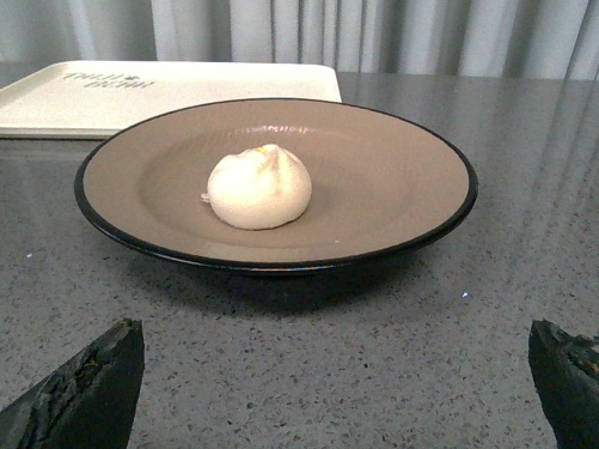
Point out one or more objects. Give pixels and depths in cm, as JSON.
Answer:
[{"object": "bun", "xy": [260, 186], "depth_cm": 24.7}]

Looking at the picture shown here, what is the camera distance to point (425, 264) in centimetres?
27.9

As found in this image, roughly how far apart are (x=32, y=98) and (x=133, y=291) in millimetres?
406

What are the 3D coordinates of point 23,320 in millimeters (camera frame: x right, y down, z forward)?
(-137, 48, 231)

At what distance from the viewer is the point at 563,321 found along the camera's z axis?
240mm

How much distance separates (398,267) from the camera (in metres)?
0.28

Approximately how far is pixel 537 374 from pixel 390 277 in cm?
16.9

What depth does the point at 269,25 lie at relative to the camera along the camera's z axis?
67.3 centimetres

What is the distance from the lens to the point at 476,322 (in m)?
0.24

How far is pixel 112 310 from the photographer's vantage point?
0.24 meters

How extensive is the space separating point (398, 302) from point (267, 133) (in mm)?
170

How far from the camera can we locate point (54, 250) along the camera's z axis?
28.3 cm

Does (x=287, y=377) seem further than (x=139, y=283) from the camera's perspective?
No

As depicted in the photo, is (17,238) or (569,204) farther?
(569,204)

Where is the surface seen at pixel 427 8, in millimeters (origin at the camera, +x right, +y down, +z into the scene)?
(173, -291, 645)

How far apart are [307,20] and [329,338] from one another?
55.3cm

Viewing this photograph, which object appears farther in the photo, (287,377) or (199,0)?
(199,0)

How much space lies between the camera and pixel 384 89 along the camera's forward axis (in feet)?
2.03
